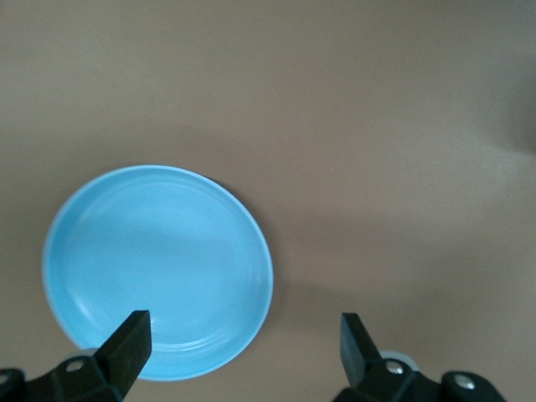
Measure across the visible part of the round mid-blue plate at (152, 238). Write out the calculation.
Actual size ≈ 20.4 cm
Edge pixels: (55, 220), (263, 321)
Size in the image = √((263 − 55)² + (321 − 220)²) = 231 px
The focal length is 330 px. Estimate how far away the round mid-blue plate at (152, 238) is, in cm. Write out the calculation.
Depth = focal length × actual size / size in the image = 330 × 20.4 / 231 = 29.1 cm
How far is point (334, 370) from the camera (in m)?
0.322
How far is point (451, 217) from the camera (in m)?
0.295
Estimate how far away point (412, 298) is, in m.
0.309
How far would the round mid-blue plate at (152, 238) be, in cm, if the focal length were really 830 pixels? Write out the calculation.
Depth = focal length × actual size / size in the image = 830 × 20.4 / 231 = 73.3 cm
